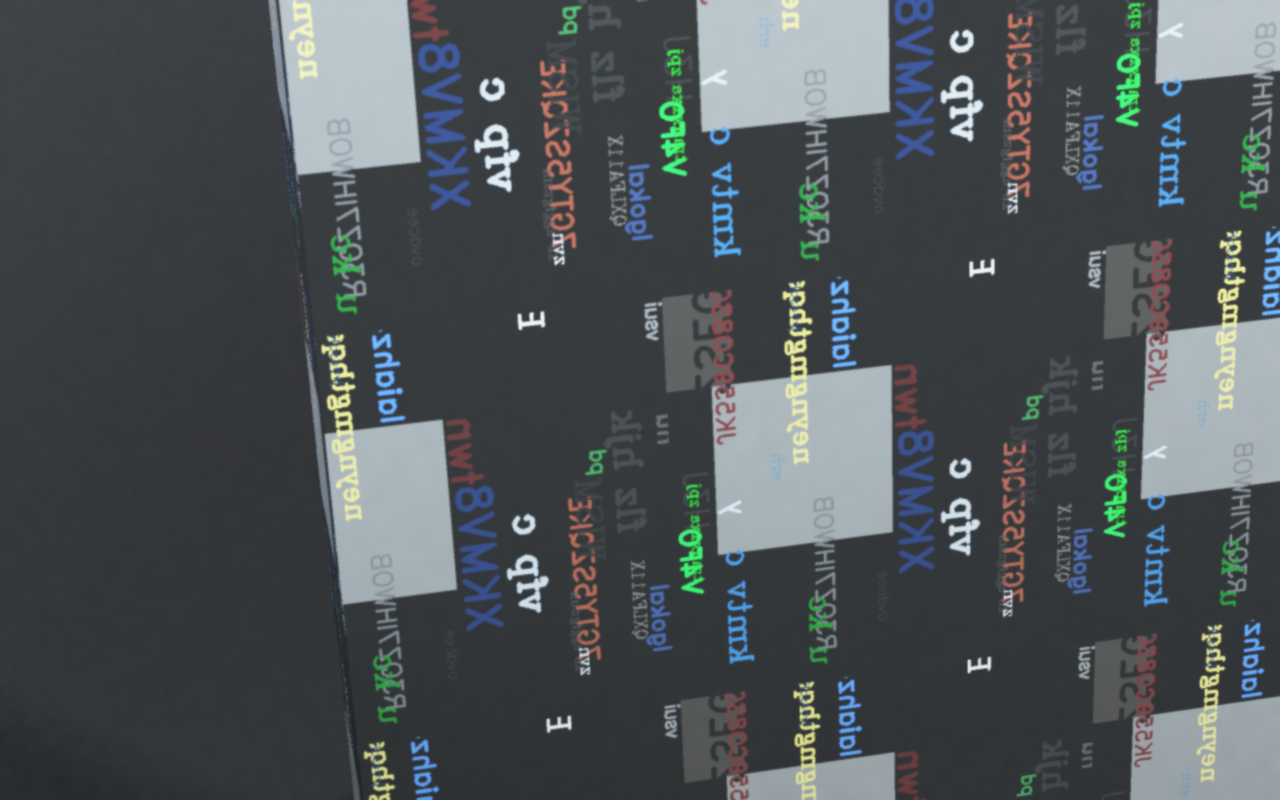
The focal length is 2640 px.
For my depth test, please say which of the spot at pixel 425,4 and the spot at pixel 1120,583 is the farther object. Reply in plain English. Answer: The more distant is the spot at pixel 1120,583.
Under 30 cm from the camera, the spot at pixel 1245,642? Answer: no
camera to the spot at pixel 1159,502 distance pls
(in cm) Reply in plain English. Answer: Looks like 51.1 cm.
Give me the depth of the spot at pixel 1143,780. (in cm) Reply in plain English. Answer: 53.6 cm or so.
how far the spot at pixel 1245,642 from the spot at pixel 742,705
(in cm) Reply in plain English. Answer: About 10.3 cm apart.
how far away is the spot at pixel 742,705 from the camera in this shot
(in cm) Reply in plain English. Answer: Depth: 51.1 cm.
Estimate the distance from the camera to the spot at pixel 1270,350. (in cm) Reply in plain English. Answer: Depth: 50.2 cm.
